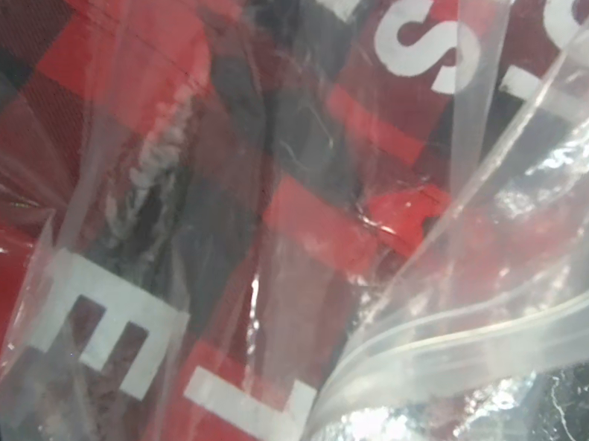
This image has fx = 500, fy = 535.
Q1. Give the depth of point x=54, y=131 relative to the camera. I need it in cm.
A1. 15.5 cm

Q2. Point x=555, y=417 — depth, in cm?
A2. 20.7 cm

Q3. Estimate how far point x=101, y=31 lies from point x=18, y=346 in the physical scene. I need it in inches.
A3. 3.7 in

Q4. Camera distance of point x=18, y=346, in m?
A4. 0.153 m

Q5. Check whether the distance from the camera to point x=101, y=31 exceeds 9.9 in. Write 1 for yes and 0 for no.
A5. 0

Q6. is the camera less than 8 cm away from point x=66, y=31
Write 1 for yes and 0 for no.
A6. 0

